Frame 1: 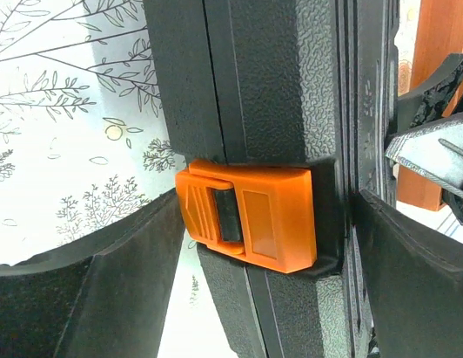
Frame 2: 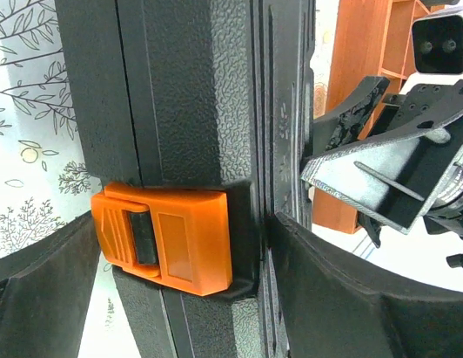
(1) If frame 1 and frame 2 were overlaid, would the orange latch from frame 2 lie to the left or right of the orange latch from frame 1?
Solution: left
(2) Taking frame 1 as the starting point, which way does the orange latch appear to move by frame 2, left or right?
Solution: left
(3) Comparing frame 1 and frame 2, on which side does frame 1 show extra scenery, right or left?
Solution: left
